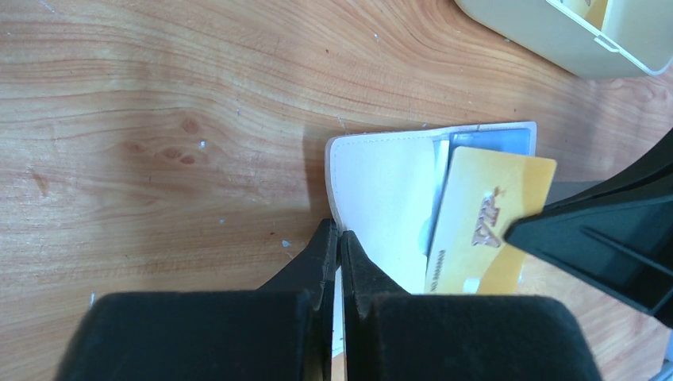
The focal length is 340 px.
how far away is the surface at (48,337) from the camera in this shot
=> 0.105 m
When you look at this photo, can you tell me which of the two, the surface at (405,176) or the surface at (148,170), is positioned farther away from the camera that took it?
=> the surface at (405,176)
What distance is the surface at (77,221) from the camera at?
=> 0.104 m
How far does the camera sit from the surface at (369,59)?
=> 0.147 m
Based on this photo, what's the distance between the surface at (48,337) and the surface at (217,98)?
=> 0.092 m
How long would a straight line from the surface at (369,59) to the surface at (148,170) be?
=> 0.097 m
